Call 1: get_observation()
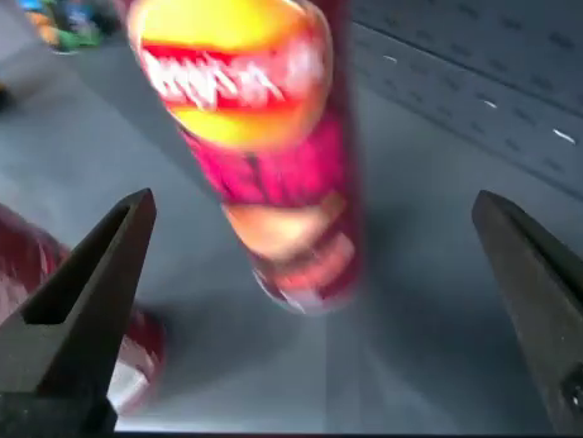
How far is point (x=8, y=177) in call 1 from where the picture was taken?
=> 33 cm
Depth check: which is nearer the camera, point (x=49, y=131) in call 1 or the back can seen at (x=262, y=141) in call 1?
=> the back can seen at (x=262, y=141) in call 1
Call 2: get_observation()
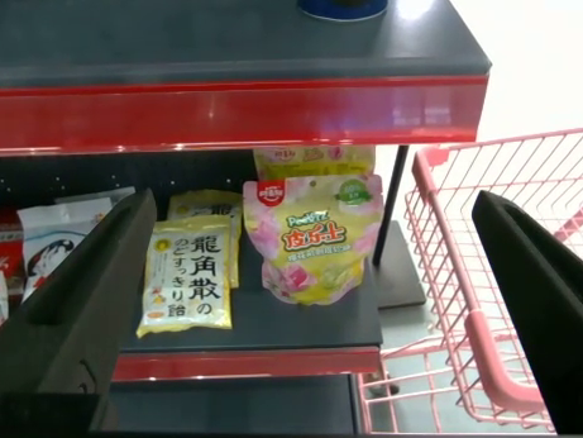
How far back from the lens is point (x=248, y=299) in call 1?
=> 24 cm
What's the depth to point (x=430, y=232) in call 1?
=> 25 cm
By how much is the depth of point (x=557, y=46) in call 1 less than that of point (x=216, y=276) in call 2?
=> 41 cm
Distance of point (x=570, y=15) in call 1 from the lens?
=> 19 cm
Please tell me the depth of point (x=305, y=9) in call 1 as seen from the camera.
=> 9 cm
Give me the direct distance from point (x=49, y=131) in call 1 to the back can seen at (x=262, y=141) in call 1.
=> 32 cm
